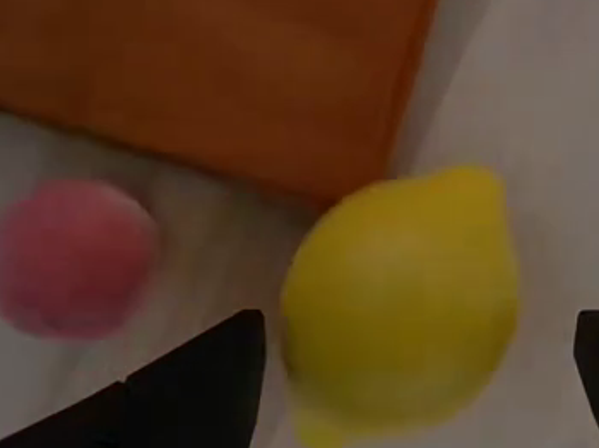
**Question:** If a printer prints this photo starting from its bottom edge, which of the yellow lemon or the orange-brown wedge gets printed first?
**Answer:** The yellow lemon

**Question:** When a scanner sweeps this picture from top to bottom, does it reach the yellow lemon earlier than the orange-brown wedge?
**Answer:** No

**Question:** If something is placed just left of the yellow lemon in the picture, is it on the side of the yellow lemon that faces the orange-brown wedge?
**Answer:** Yes

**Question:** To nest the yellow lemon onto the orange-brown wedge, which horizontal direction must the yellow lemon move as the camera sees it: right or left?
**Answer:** Left

